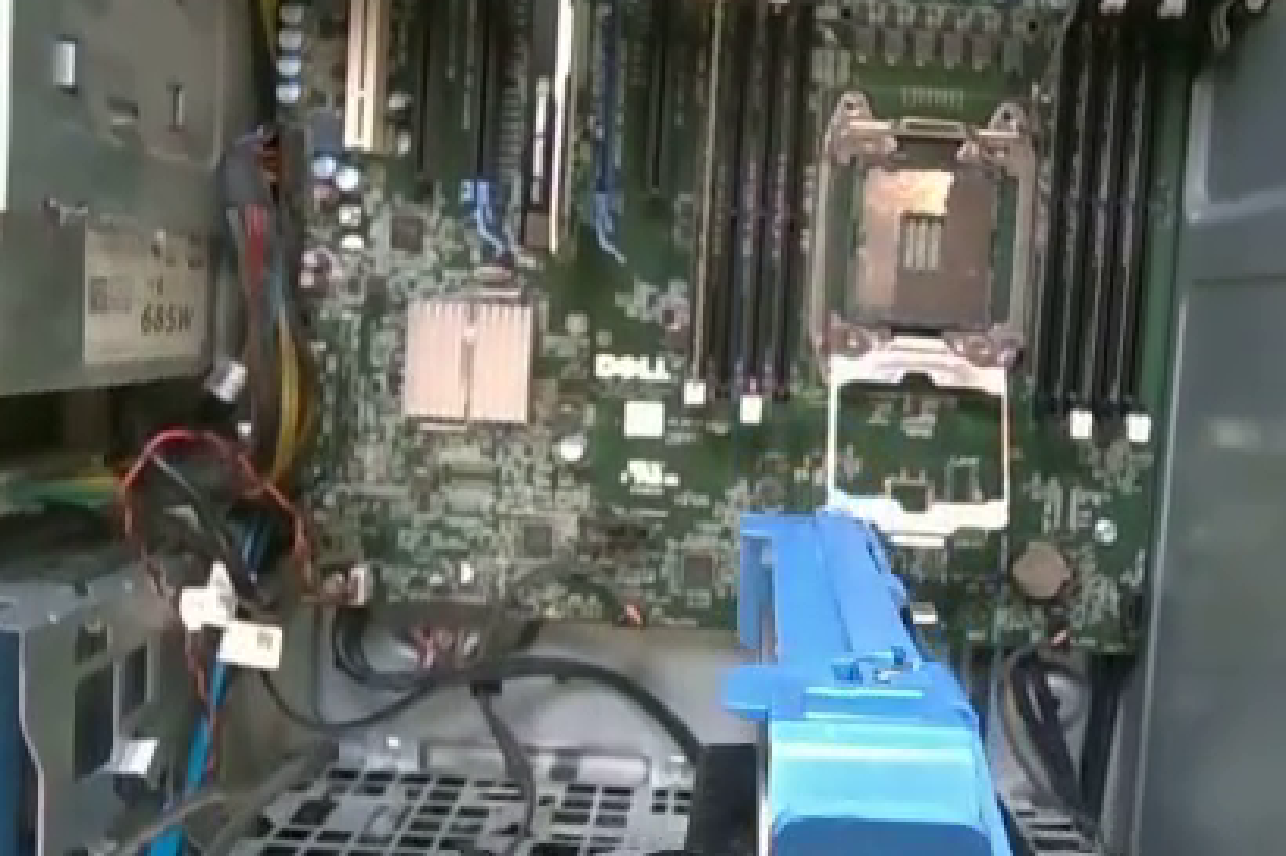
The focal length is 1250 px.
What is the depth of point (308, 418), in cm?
39.1
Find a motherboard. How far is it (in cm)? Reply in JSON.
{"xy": [744, 145], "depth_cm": 43.9}
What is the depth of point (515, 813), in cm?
43.2
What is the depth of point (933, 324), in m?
0.445
